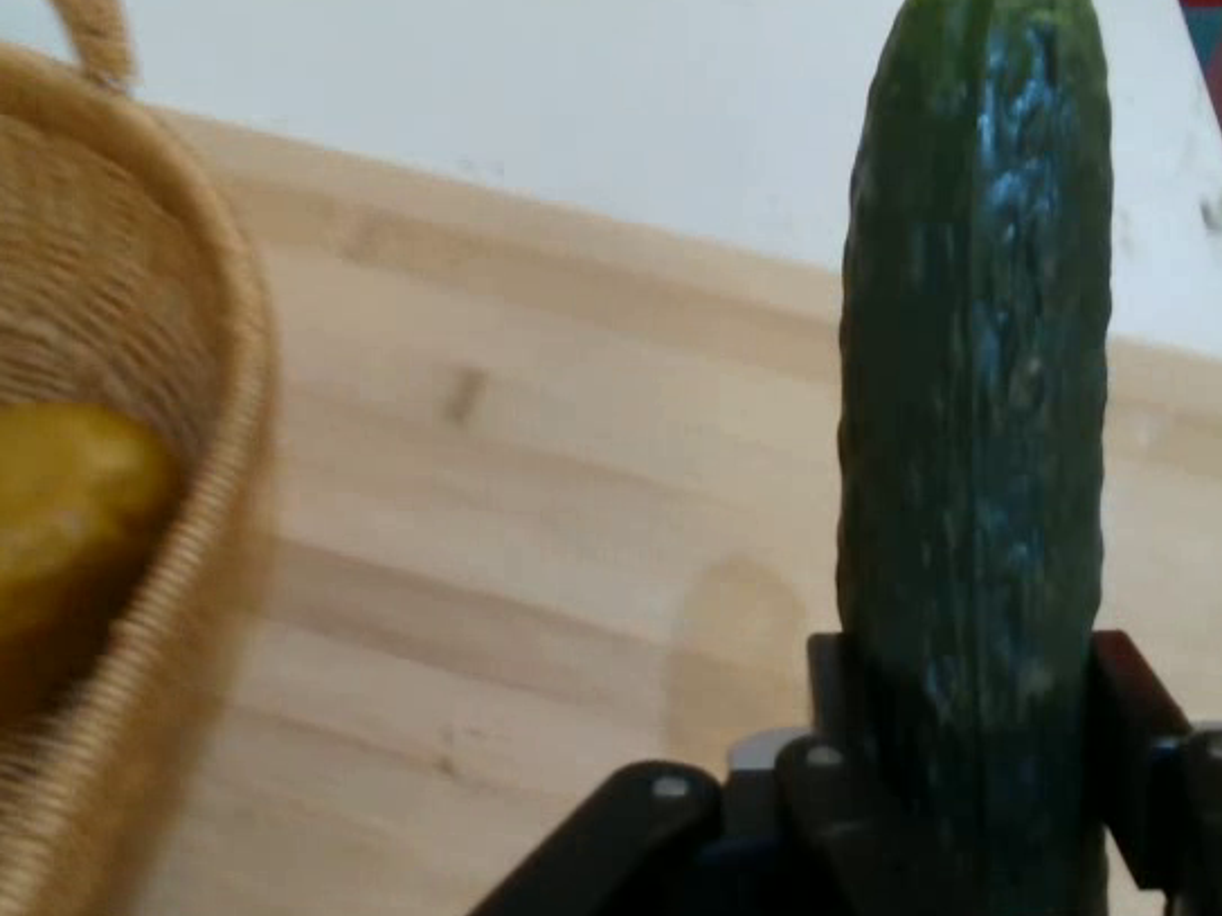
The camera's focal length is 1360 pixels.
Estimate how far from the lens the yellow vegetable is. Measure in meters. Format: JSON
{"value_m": 0.326}
